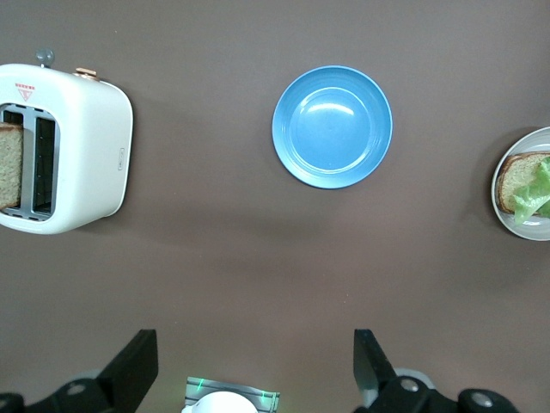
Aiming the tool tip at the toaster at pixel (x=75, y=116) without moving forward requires ten inches left and six inches up.
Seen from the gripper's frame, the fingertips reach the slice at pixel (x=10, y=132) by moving thirteen inches left, five inches up and eleven inches forward.
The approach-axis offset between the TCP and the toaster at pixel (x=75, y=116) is eleven inches.
